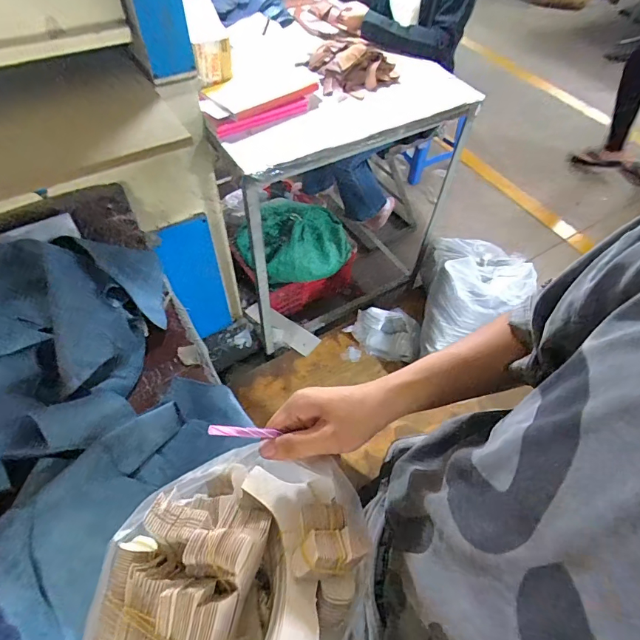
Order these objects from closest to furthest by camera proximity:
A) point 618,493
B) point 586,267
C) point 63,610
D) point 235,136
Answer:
1. point 618,493
2. point 586,267
3. point 63,610
4. point 235,136

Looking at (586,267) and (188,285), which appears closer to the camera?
(586,267)

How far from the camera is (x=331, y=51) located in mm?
1142

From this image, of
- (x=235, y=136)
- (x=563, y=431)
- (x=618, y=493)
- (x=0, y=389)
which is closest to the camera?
(x=618, y=493)

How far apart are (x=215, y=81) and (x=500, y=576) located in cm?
118.6

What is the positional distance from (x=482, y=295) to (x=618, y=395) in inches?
38.31

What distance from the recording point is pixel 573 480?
22.9 cm

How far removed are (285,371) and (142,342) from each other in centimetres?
72.3

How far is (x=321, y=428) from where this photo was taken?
0.374 meters

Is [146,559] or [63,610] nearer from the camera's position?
[146,559]

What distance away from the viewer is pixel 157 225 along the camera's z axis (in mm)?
1130

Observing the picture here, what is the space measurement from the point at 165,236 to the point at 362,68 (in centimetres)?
70.4

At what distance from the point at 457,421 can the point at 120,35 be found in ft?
3.051

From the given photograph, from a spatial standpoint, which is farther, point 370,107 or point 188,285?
point 188,285

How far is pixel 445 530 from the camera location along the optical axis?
12.56 inches

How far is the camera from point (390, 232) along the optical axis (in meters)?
2.044

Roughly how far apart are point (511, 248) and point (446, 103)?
32.45 inches

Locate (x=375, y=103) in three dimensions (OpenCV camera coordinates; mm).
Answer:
(161, -634, 1209)

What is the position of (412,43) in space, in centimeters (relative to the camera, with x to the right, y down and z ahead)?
(28.1, -84.6, 126.1)

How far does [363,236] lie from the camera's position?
1.941 metres

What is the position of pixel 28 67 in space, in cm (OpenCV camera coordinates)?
(-56.1, -48.6, 79.4)

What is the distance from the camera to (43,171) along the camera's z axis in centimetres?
88.9

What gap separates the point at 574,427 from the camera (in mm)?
242
